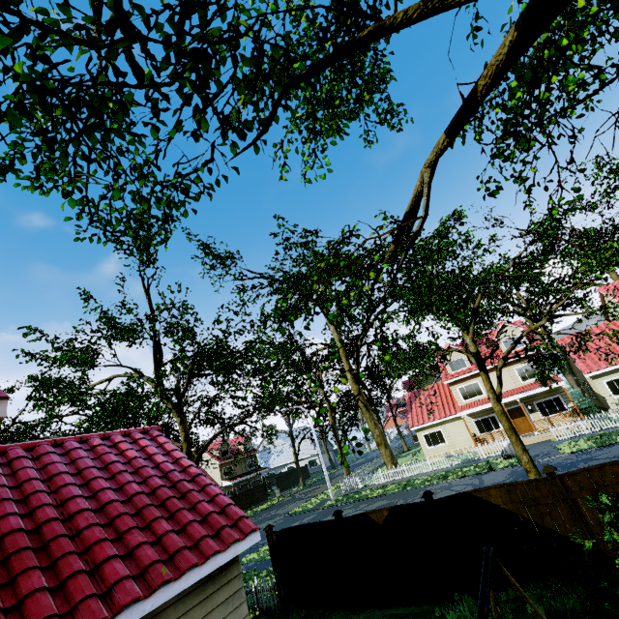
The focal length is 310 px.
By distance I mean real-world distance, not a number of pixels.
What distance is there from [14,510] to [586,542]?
1119cm

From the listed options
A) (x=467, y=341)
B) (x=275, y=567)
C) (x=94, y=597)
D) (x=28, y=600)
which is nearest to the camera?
(x=28, y=600)

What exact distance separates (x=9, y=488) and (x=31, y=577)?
7.45ft

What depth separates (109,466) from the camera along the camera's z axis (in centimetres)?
748

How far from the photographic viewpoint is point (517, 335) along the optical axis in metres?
27.3

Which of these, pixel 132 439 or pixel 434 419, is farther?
pixel 434 419

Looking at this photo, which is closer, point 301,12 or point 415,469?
point 301,12

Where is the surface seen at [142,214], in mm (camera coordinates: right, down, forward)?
(-4965, -2835, 9211)

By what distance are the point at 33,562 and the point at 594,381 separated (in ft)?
111

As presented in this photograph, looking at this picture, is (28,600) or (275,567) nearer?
(28,600)

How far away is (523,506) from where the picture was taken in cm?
765

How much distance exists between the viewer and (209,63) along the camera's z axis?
2.26 metres

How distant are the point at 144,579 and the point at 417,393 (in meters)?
32.5

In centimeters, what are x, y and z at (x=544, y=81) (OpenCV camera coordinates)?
(304, -295, 401)

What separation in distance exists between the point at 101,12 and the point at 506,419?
1760 cm

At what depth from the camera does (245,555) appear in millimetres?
19422

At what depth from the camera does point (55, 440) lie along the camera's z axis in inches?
302

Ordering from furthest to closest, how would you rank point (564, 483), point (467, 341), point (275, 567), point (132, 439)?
point (467, 341), point (275, 567), point (132, 439), point (564, 483)

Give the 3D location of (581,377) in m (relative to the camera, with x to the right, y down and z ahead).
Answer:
(24.45, 6.12, 27.80)

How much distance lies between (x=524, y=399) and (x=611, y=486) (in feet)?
74.4

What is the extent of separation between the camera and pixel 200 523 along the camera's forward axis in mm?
6863

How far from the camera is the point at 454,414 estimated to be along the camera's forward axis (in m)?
29.5

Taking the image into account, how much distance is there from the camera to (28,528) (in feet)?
17.7
